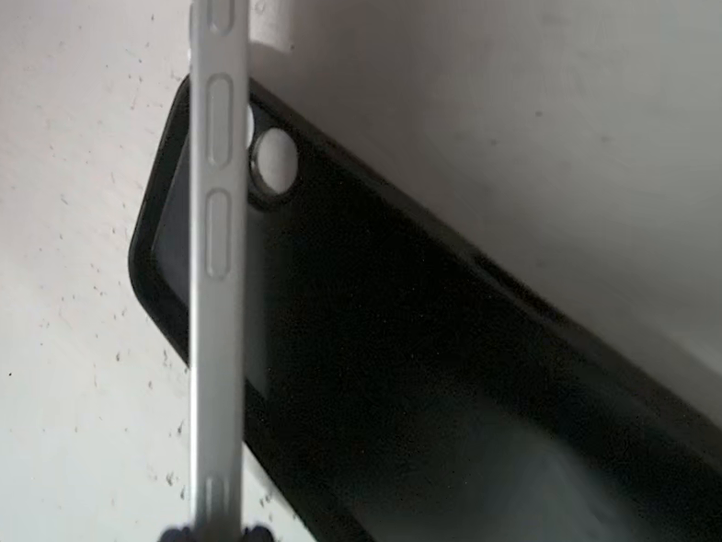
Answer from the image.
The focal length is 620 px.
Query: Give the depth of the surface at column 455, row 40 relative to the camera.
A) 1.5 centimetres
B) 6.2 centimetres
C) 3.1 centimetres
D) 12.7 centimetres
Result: D
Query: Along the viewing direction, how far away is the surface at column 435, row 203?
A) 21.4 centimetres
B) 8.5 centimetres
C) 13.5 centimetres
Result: C
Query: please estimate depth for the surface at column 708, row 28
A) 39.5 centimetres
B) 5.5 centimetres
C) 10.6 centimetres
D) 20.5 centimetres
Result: C
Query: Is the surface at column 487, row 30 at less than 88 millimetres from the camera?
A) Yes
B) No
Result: B
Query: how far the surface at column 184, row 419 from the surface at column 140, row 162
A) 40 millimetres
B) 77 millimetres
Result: B
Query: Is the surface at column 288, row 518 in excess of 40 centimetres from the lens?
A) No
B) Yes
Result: A
